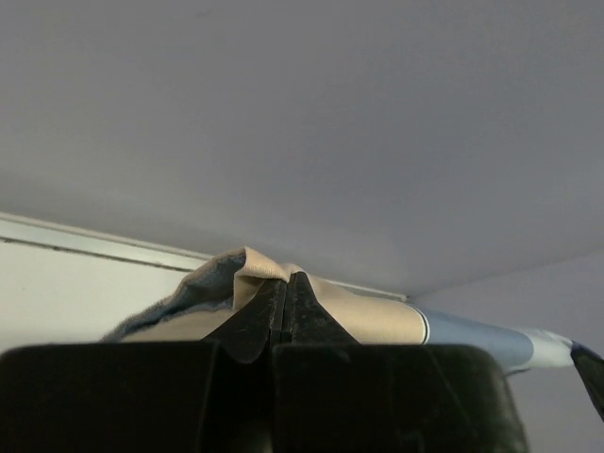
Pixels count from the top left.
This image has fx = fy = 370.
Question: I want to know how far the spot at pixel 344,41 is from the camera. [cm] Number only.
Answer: 25

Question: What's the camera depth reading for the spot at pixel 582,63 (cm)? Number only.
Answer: 28

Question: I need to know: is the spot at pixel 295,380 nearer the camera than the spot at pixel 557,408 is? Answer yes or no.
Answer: yes

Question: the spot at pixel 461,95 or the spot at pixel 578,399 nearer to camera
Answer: spot at pixel 461,95

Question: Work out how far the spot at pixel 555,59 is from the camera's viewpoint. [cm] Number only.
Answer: 28

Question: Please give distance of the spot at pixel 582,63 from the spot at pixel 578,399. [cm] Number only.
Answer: 71

